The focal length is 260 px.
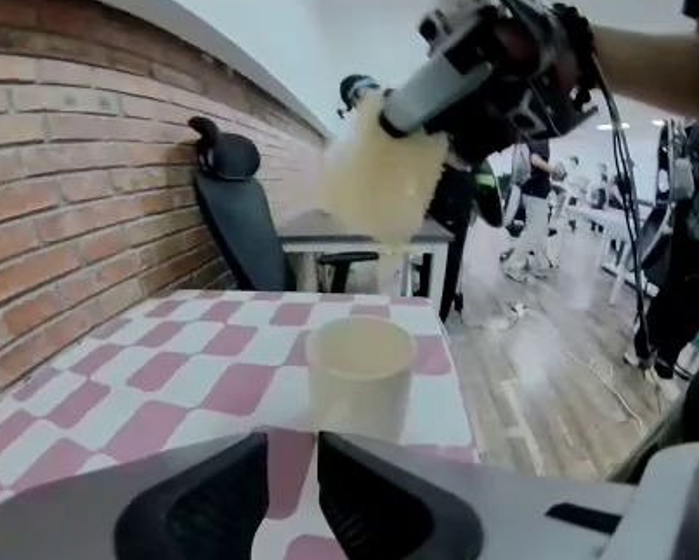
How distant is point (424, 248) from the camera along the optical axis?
3.476 ft

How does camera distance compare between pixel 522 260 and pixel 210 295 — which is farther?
pixel 522 260

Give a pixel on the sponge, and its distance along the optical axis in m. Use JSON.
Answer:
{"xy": [368, 179], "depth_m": 0.168}

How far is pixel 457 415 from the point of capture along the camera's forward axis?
0.243m

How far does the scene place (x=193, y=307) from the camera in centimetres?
46.4

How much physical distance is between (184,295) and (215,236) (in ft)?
0.512

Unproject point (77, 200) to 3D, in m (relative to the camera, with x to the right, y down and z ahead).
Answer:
(-0.489, -0.167, 0.323)

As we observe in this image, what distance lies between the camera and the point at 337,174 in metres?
0.166

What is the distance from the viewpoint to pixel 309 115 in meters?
1.654

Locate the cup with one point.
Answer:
[361,371]

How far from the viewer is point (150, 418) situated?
0.677 feet

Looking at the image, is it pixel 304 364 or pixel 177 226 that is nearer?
pixel 304 364

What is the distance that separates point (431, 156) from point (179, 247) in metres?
0.683

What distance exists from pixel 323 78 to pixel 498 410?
2669 millimetres

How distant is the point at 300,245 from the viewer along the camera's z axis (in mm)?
1110

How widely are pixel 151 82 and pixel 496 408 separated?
72.83 inches

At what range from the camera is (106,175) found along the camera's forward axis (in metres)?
0.388

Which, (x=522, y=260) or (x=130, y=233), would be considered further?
(x=522, y=260)

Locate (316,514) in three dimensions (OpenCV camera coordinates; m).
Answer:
(-0.017, 0.169, 0.148)
